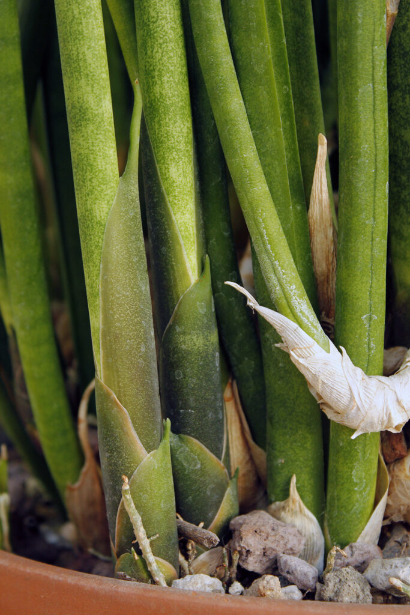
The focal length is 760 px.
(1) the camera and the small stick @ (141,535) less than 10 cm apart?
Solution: nope
